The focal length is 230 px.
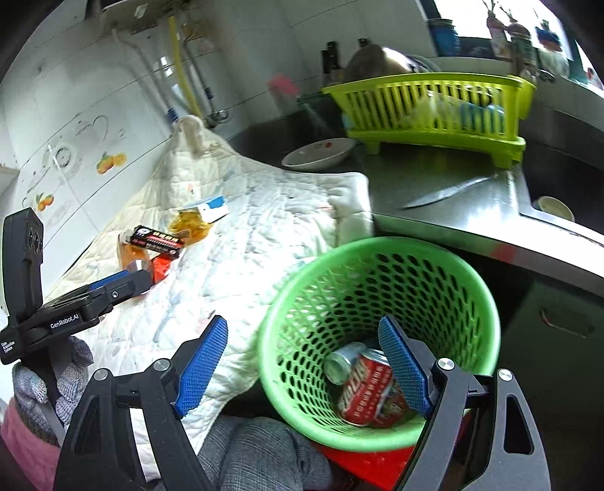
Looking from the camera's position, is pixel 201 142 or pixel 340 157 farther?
pixel 201 142

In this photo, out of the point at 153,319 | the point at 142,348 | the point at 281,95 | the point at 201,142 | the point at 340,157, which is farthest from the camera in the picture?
the point at 281,95

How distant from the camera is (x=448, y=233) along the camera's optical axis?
0.253 m

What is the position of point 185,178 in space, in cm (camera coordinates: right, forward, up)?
(-30.6, 53.8, 21.0)

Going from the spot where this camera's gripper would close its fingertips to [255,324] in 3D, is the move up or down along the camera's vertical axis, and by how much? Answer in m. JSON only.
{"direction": "down", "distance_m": 0.048}

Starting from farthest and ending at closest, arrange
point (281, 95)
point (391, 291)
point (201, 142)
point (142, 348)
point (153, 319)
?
point (281, 95) > point (201, 142) > point (391, 291) > point (153, 319) > point (142, 348)

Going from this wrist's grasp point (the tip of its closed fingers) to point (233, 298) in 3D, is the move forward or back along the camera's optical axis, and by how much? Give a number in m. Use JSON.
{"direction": "forward", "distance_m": 0.145}

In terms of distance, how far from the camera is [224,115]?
1.994 ft

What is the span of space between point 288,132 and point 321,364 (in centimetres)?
66.9

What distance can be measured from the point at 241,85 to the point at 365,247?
0.746 meters

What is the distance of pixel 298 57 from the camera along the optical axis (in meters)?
0.626

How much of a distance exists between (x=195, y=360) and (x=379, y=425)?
0.310 meters

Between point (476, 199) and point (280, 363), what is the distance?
0.354 meters

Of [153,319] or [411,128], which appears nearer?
[153,319]

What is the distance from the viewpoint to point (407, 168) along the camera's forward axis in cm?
38.5

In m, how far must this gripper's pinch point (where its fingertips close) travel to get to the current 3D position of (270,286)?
0.168

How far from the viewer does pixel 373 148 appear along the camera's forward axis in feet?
1.548

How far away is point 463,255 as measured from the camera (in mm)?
252

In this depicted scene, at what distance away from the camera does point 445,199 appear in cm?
28.7

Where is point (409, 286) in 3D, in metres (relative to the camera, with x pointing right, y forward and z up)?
(0.168, 0.332, -0.045)

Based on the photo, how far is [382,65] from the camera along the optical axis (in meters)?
0.317

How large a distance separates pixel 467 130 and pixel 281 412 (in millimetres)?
511

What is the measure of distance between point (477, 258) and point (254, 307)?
29.9 centimetres

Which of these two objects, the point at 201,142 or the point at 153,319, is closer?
the point at 153,319

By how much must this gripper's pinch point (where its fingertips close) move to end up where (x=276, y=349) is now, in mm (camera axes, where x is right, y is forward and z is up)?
(-30, 133, -74)

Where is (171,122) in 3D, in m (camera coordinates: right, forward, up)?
(-0.410, 0.558, 0.427)

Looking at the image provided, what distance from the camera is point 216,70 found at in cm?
57.0
